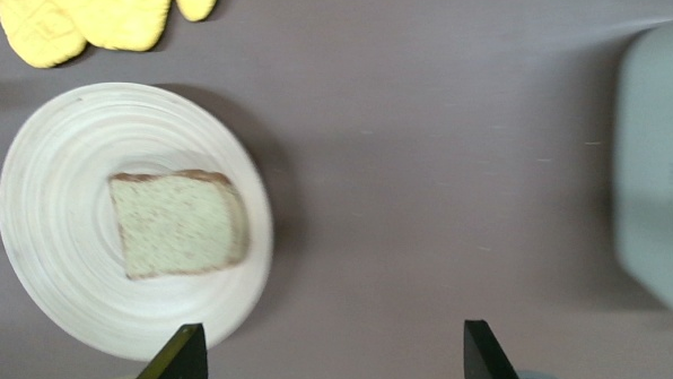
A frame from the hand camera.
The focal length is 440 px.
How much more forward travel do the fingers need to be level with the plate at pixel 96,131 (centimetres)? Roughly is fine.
30

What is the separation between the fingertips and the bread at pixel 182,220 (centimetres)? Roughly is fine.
34

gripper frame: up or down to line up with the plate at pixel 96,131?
up

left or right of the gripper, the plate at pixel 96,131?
left

